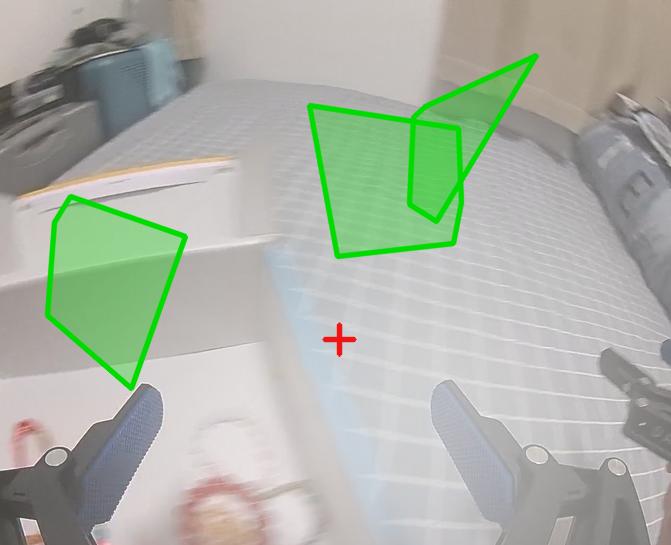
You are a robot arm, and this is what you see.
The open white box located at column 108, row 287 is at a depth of 206 millimeters.
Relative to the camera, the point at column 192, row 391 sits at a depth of 260 millimeters.
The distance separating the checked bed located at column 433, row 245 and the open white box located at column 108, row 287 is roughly 444 millimeters.
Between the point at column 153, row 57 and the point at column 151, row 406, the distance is 1143 millimeters.
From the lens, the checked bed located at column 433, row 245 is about 508 millimeters away.
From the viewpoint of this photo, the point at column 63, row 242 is 347 millimeters away.
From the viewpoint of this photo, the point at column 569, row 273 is 533 millimeters away.
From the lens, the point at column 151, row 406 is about 92 millimeters away.
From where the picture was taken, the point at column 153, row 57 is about 792 millimeters away.
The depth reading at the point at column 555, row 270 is 529 millimeters.
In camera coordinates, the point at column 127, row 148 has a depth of 667 millimeters.
